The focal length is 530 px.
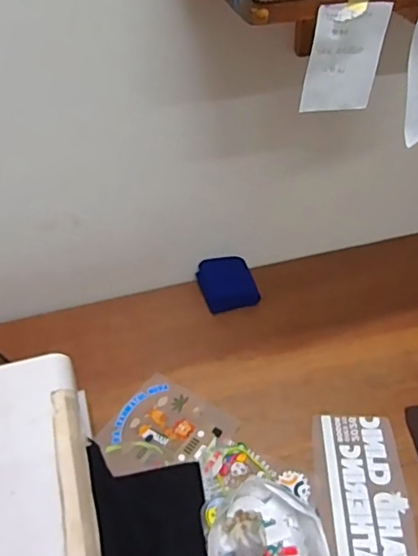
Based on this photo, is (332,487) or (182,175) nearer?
(332,487)

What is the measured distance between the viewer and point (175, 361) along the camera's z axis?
3.331 feet

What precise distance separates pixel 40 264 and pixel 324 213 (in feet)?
1.972

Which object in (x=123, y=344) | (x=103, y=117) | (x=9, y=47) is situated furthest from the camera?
(x=123, y=344)

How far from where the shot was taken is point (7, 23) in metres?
0.760

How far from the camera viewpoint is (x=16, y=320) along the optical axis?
1.109 meters

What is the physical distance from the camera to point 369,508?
0.811 m

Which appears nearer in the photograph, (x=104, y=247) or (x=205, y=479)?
(x=205, y=479)

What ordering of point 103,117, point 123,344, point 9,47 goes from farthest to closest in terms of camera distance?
point 123,344 > point 103,117 > point 9,47

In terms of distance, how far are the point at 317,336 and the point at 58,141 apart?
60.5 centimetres

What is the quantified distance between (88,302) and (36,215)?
0.225 metres

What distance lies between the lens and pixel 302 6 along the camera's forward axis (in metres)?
0.486

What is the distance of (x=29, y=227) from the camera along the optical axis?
1.002m

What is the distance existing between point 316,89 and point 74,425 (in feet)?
1.740

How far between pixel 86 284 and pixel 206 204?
300mm

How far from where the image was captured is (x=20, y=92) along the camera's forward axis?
842 mm

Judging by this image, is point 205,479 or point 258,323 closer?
point 205,479

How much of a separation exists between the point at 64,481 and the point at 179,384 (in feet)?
1.105

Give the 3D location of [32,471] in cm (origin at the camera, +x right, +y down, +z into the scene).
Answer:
(-22.4, 24.5, 67.7)

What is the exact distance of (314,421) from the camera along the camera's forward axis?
36.08 inches

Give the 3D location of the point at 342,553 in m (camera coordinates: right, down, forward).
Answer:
(0.196, 0.403, 0.766)

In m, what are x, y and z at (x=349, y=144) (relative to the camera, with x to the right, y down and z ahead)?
(0.284, -0.269, 1.068)

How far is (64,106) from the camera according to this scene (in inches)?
35.50
